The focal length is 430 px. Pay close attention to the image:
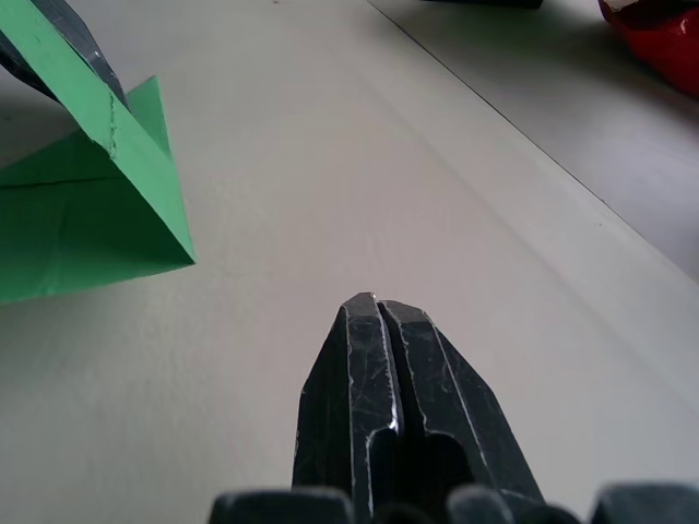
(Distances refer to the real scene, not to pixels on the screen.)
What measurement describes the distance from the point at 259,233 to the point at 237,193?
0.021 metres

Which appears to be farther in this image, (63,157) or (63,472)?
(63,157)

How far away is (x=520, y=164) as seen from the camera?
21.7cm

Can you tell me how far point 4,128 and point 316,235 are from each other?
0.454 feet

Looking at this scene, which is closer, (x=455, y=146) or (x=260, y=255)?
(x=260, y=255)

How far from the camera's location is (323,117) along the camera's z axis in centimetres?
20.9

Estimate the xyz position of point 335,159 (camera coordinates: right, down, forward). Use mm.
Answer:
(-6, -45, 195)

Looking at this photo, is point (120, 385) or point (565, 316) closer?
point (120, 385)

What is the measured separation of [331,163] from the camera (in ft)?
0.633

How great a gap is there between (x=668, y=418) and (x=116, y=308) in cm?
20.0

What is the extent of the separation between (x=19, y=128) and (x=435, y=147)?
0.184 meters

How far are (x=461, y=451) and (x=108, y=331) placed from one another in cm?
12.2

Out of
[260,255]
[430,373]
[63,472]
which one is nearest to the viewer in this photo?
[430,373]

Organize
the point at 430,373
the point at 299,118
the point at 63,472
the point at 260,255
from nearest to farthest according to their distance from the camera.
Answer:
the point at 430,373, the point at 63,472, the point at 260,255, the point at 299,118

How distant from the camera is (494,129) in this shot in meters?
0.229

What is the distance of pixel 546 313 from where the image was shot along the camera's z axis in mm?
170

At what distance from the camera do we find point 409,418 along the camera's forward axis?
61 millimetres

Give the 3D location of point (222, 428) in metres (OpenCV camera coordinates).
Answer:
(-0.038, 0.051, 0.127)

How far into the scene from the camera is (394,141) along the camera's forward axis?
0.683ft

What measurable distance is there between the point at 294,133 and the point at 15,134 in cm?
11.6

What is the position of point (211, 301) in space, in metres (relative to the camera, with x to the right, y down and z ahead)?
(-0.048, 0.015, 0.147)

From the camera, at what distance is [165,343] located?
0.138 meters

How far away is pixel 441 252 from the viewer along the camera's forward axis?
177 mm
